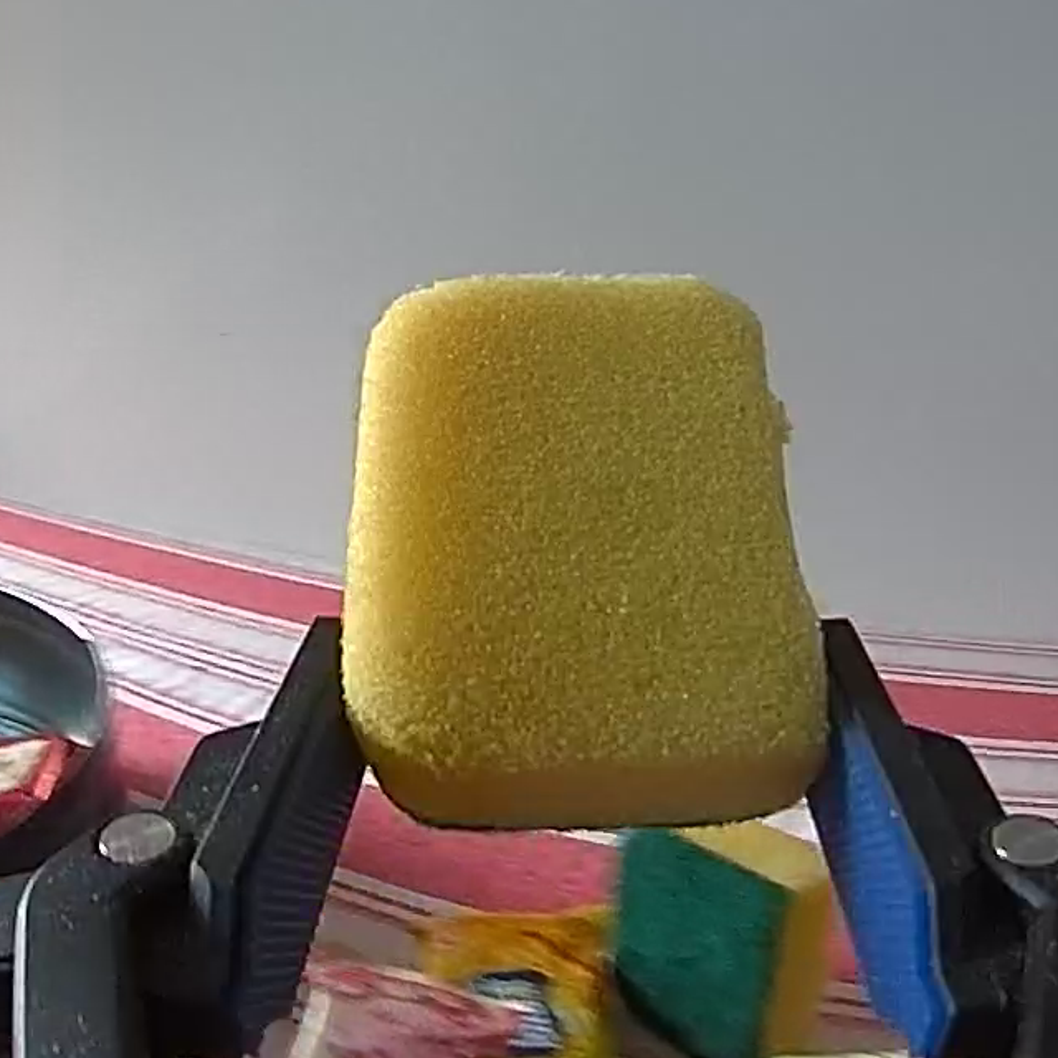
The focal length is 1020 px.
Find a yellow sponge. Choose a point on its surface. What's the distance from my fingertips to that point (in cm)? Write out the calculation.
Where the fingertips would meet: at (580, 659), depth ≈ 12.9 cm
Yellow sponge: at (577, 548), depth ≈ 10.7 cm
Ahead = object depth − fingertip depth = 10.7 − 12.9 = -2.2 cm
Right of the fingertips ≈ 0.0 cm
Down from the fingertips ≈ -1.9 cm
Distance = √(ahead² + right² + down²) = √((-2.2)² + 0.0² + (-1.9)²) = 2.9 cm
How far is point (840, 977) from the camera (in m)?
0.256
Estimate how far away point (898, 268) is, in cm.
48.2
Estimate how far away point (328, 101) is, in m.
0.555
